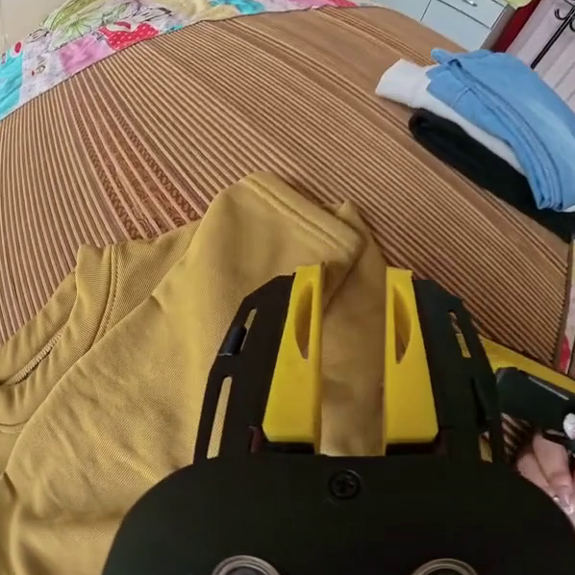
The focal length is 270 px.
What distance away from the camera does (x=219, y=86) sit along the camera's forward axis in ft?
1.202

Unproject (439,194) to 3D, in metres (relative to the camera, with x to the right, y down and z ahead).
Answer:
(0.203, -0.128, 0.312)

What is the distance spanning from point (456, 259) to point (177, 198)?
326 millimetres

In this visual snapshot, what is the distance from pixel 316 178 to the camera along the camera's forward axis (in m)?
0.301

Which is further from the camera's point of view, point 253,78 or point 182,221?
point 253,78

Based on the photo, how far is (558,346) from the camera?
23.1 centimetres

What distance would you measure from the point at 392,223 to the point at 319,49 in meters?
0.484

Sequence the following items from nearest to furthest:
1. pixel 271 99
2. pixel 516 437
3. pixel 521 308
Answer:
pixel 516 437 < pixel 521 308 < pixel 271 99

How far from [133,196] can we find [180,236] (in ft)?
0.303

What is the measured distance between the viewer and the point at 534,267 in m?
0.279

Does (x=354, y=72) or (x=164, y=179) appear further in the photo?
(x=354, y=72)

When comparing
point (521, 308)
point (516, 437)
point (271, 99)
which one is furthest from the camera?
point (271, 99)

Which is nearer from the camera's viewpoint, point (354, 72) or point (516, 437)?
point (516, 437)

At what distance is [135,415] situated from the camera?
0.626ft

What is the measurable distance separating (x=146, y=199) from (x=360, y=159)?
26.6cm

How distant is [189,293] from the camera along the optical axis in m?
0.217

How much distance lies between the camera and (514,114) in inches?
9.56

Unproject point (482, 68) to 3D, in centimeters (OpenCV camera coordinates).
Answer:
(28.7, -35.9, 26.4)

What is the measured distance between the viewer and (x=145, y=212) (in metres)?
0.273

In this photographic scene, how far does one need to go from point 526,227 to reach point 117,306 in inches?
21.75

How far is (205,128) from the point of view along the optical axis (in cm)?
32.5

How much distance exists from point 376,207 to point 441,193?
114mm

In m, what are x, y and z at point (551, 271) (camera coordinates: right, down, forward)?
(0.401, -0.020, 0.280)
